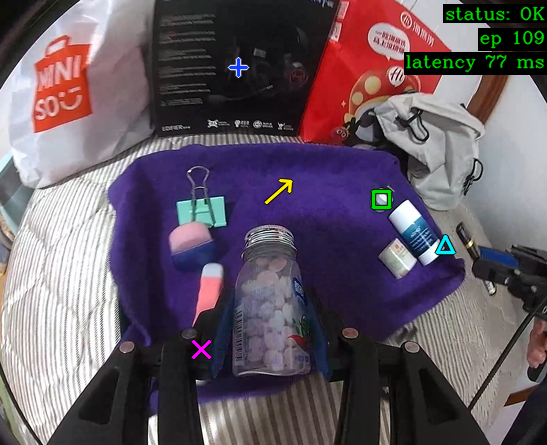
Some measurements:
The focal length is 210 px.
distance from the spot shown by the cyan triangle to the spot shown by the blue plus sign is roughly 33.0cm
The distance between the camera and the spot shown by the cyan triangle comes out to 19.7cm.
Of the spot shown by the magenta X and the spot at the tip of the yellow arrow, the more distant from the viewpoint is the spot at the tip of the yellow arrow.
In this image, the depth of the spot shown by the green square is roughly 22.9cm.
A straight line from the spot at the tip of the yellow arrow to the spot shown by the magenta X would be 19.9cm long.
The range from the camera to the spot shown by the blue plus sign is 20.6cm.
